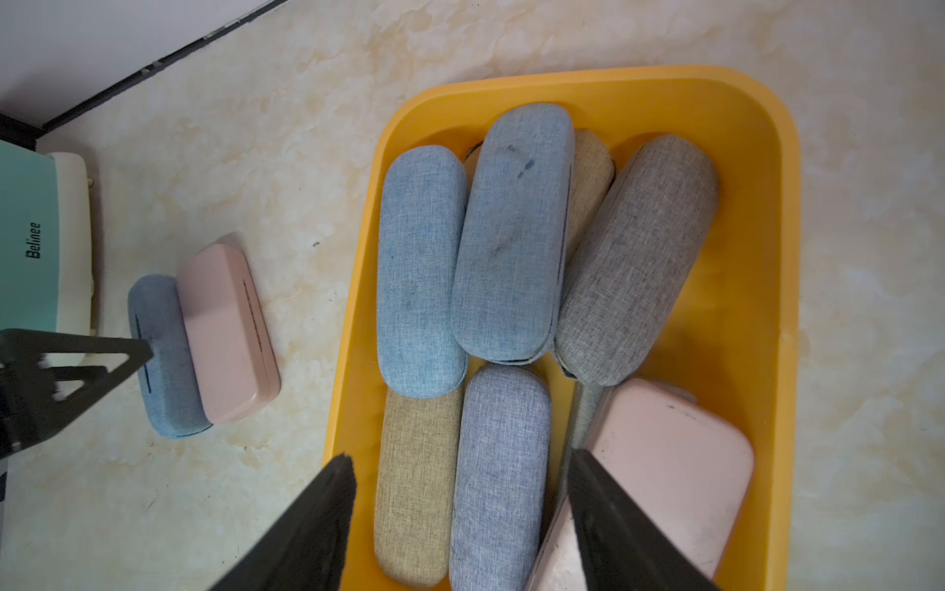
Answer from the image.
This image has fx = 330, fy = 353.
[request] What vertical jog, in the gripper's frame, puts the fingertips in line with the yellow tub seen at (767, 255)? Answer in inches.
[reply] Up: 0.9 in.
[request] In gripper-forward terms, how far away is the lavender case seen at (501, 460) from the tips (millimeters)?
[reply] 87 mm.
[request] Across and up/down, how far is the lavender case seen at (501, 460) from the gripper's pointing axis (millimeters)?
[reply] Right: 25 mm and down: 107 mm.
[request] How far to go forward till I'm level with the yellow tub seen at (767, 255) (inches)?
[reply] 4.0 in.
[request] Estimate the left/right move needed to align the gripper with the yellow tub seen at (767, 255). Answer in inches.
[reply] Right: 6.3 in.
